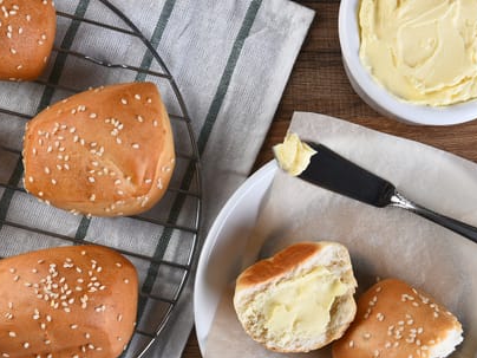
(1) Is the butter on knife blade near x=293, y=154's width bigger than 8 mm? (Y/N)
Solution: Y
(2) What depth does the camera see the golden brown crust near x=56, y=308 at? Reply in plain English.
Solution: It's 620 mm away.
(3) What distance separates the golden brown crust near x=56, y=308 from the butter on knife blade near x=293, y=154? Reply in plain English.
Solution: They're about 155 mm apart.
